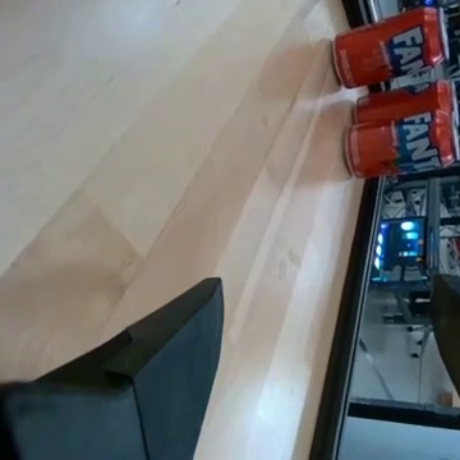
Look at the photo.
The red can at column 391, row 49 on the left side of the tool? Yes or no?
no

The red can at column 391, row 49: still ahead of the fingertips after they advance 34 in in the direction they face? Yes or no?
no

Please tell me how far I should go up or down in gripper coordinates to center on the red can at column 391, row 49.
3.3 in up

